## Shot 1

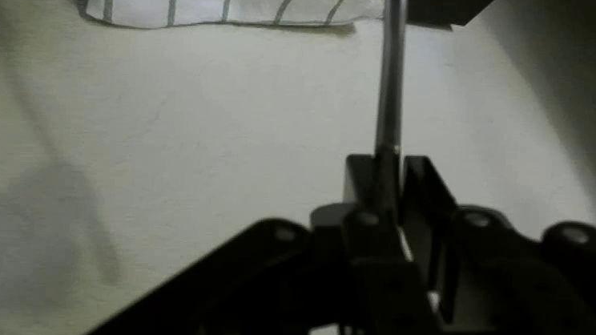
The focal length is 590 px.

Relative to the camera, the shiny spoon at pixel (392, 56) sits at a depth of 17 cm.
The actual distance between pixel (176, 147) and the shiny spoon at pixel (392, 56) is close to 19 cm.
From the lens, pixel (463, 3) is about 47 cm away.
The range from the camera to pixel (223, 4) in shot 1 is 37 cm.
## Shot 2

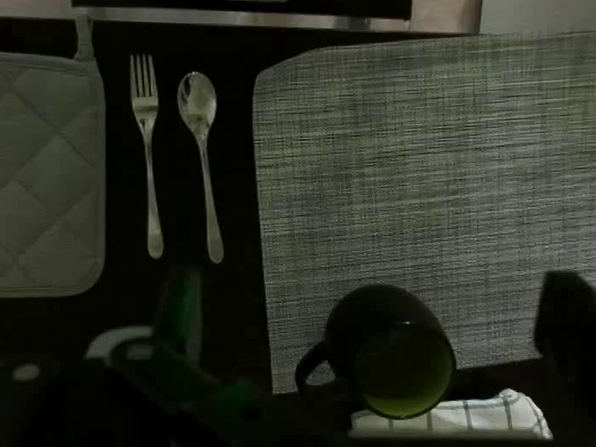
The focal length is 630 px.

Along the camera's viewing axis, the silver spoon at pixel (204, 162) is 56 cm out.
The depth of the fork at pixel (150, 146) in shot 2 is 55 cm.
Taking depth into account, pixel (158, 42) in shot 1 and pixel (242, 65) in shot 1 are 6 cm apart.
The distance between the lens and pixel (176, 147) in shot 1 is 33 cm.
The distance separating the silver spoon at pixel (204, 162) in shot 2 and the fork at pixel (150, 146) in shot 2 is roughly 5 cm.
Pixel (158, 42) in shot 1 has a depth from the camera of 35 cm.
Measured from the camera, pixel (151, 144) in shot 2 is 55 cm away.
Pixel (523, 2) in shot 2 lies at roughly 117 cm from the camera.
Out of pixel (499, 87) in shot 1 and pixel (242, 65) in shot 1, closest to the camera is pixel (242, 65) in shot 1.
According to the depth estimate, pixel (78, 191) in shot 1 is 29 cm from the camera.
